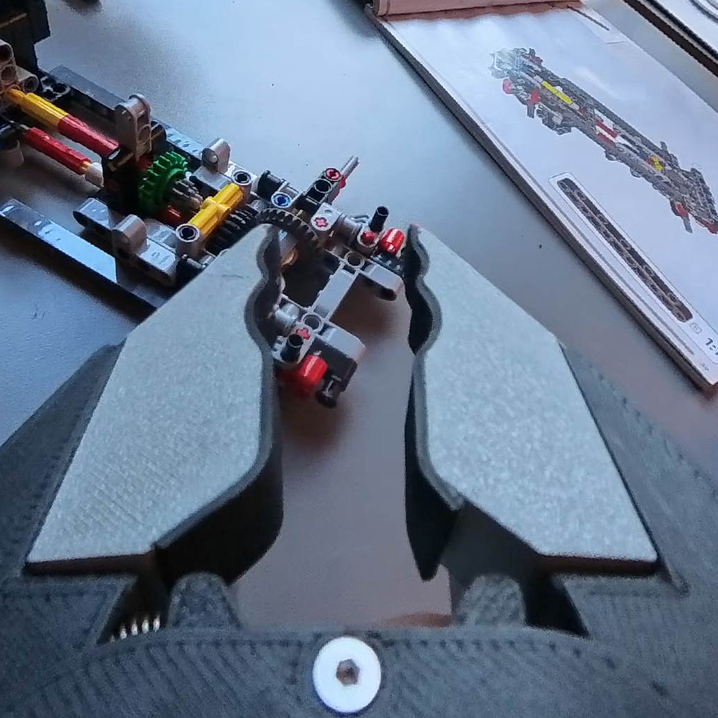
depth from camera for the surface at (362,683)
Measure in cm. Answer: 5.7
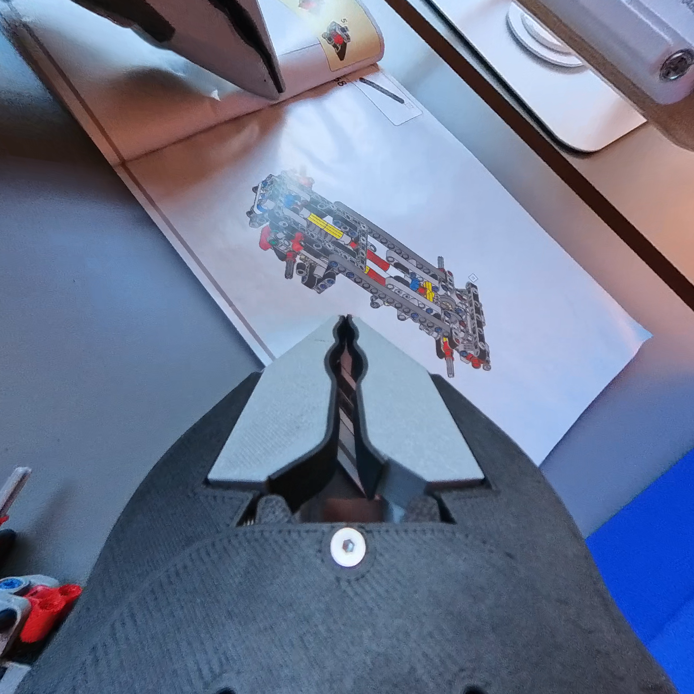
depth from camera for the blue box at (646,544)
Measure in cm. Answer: 12.6
